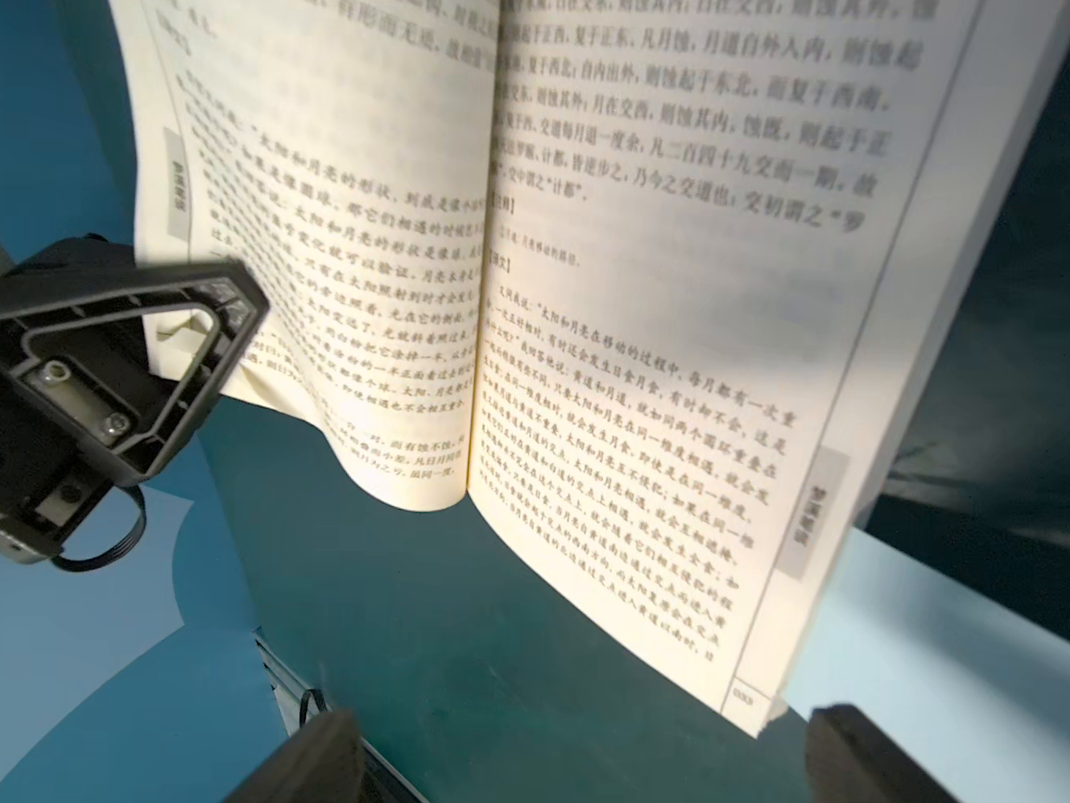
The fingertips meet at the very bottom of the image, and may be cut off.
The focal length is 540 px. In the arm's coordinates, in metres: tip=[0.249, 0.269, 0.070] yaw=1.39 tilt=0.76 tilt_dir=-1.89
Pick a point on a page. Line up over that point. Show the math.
Page: pixel (756, 153)
Spot straight below the gripper: (750, 607)
Offset right in the picture ≈ -0.009 m
Offset up in the picture ≈ 0.093 m
Picture right, in the arm's axes = (cos(yaw), sin(yaw)) = (cos(1.39), sin(1.39)) = (0.180, 0.984)
Picture up, in the arm's axes = (-sin(yaw), cos(yaw)) = (-0.984, 0.180)
Move = offset right × picture right + offset up × picture up = -0.009 × (0.180, 0.984) + 0.093 × (-0.984, 0.180) = (-0.093, 0.008) m
Goal = tip + move = (0.249, 0.269) + (-0.093, 0.008) = (0.156, 0.277) m
Length of the move = √((-0.093)² + 0.008²) = 0.093 m
Lined up before moving (within 0.02 m)? 0.093 ≥ 0.02, so no
